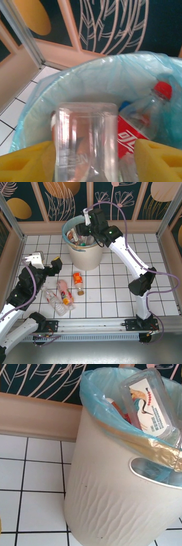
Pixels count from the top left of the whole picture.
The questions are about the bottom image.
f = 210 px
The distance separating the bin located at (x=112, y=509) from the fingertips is 0.229 m.
